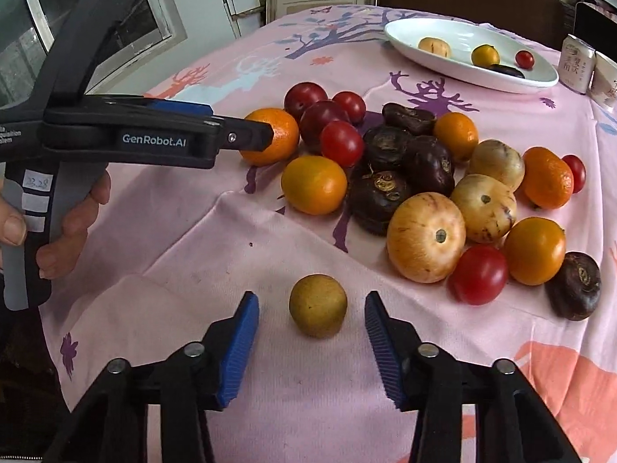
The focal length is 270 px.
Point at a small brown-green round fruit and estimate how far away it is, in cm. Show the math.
Position in the image: (319, 299)
Edge pixels: (307, 335), (327, 275)
Size in pixels = √((327 − 307)² + (335 − 275)²) = 63 px
Actual size ≈ 2.9 cm
Depth = focal length × actual size ÷ size in pixels = 270 × 2.9 ÷ 63 = 12.4 cm
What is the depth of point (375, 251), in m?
0.15
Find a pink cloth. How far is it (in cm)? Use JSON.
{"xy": [312, 428], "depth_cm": 10.0}
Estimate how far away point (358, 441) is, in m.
0.09
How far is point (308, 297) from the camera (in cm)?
11.7
